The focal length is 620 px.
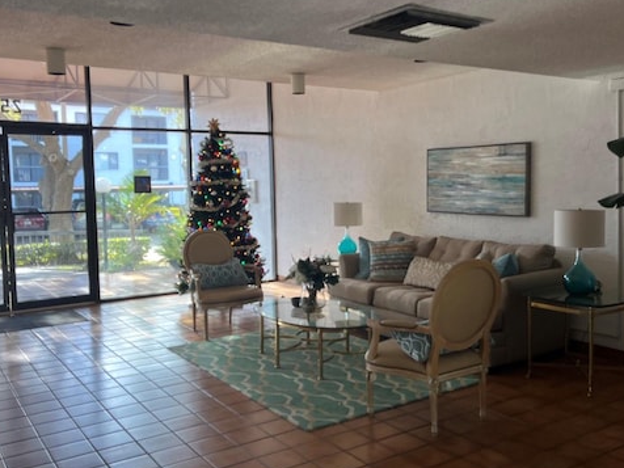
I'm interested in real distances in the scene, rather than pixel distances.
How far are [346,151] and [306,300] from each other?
369 centimetres

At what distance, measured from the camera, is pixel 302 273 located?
5.43m

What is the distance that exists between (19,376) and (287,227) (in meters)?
5.02

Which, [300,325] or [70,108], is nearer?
[300,325]

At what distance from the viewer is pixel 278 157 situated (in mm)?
9704

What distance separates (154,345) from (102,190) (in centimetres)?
301

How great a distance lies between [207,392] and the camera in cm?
476

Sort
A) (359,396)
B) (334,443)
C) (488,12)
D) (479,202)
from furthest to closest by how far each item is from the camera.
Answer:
(479,202)
(359,396)
(334,443)
(488,12)

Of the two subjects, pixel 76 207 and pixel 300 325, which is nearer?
pixel 300 325

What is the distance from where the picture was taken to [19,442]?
400 centimetres

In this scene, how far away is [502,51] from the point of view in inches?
160

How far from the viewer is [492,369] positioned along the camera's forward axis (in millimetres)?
5135

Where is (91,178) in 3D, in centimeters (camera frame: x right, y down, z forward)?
(-288, -72, 826)

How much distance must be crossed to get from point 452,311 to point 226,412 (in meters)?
1.73

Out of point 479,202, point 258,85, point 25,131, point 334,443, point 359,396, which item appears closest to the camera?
point 334,443

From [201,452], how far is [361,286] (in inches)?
119

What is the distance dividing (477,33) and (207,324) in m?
4.13

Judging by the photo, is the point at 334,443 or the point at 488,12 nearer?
the point at 488,12

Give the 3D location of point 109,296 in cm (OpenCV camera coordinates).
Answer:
(-271, 85, 849)

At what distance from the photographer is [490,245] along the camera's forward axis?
6.07 meters

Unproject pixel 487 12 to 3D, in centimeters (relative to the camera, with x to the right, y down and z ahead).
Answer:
(89, -113, 312)

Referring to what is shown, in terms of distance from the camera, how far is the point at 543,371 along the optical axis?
510 cm

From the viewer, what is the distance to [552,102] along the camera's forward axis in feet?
18.9
